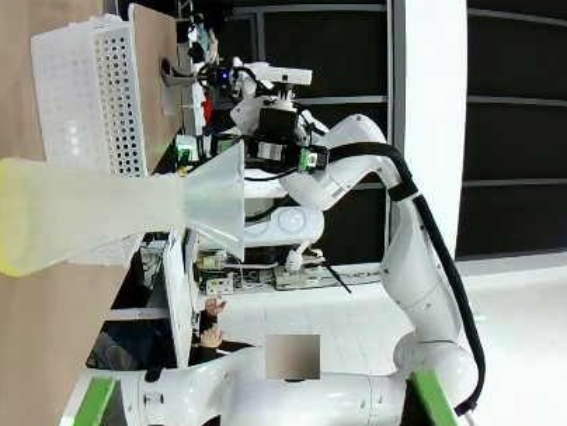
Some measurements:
Seen from the camera, the point at [507, 65] lies at a depth of 440 centimetres.
Seen from the camera, the point at [505, 183] lies at a depth of 484 centimetres.
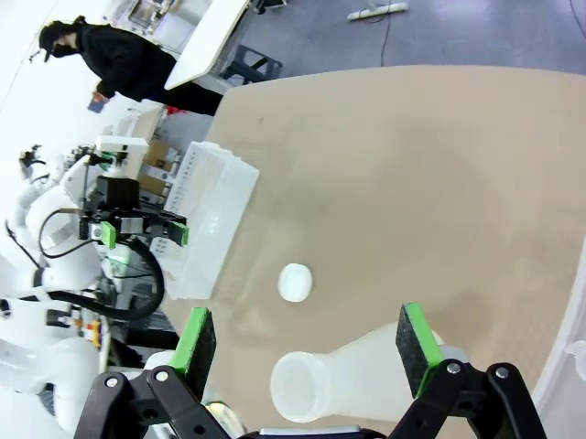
Seen from the camera, the point at [577, 231] lies at a depth of 22 centimetres.
Seen from the camera, the point at [260, 423] lies at a depth of 43 centimetres.
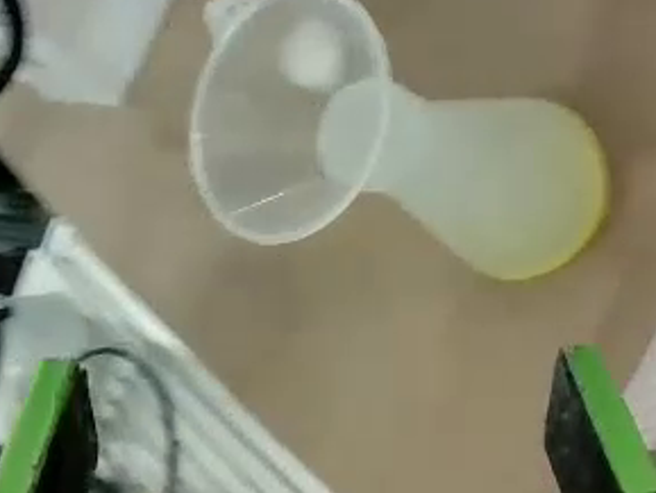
Seen from the camera, the point at [212, 475] lies at a depth of 80 centimetres.
Seen from the camera, the point at [119, 201] lies at a depth of 72 centimetres.
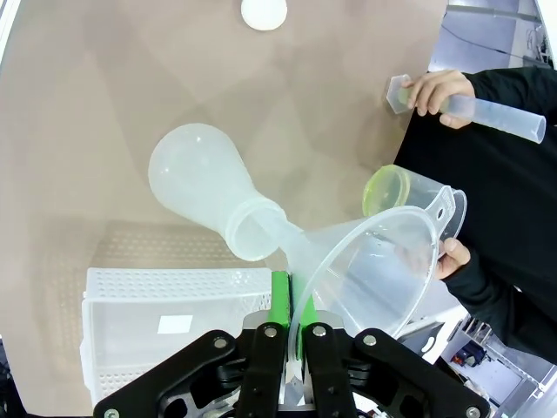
Seen from the camera, the point at [144, 89] lies at a depth of 28 centimetres.
Seen from the camera, the point at [153, 262] lies at a depth of 37 centimetres.
